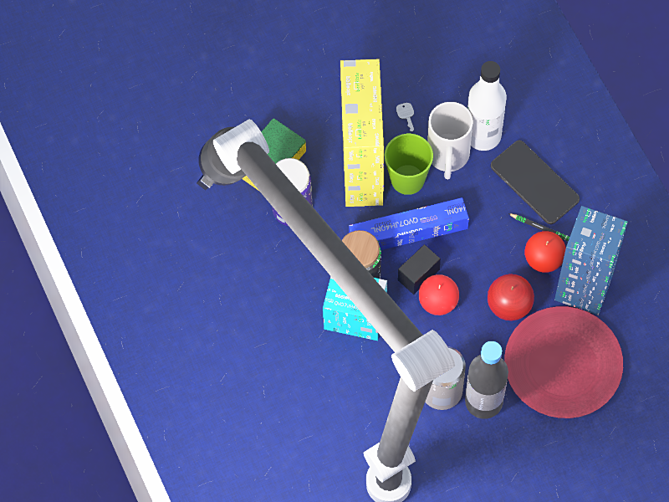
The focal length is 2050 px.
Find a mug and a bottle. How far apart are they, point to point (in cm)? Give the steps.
Mug: at (450, 136), depth ≈ 341.7 cm
Bottle: at (487, 382), depth ≈ 308.9 cm
Difference in the image plane ≈ 39.0 cm
Depth difference = 341.7 − 308.9 = 32.8 cm
Distance = √(difference in the image plane² + depth difference²) = √(39.0² + 32.8²) = 51.0 cm
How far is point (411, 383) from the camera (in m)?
2.481
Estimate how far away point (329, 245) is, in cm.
262.4
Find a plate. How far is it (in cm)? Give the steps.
Location: (564, 362)
Edges: (522, 321), (605, 404)
Size in pixels = √((605 − 522)² + (404 − 321)²) = 117 px
Real size ≈ 18.7 cm
Distance from the camera = focal length × real size / size in pixels = 2050 × 18.7 / 117 = 327.6 cm
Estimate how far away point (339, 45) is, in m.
3.491
